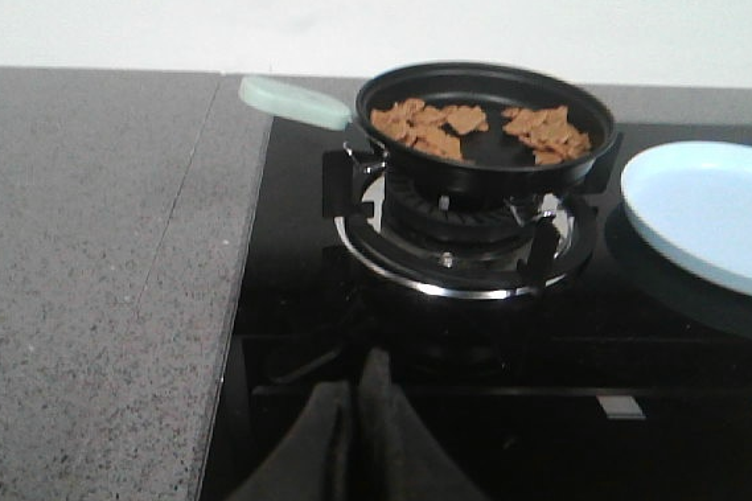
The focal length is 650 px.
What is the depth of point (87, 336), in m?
0.375
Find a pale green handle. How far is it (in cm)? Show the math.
Location: (294, 102)
Opposite edges: (240, 88), (350, 117)
Size in the image = sqrt((350 - 240)^2 + (117 - 88)^2) = 114 px
Real size ≈ 6.3 cm
Distance = focal length * real size / size in the image = 650 * 6.3 / 114 = 35.9 cm
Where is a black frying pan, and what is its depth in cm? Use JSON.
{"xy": [485, 143], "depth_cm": 42.4}
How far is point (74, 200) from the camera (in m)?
0.483
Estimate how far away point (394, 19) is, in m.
0.652
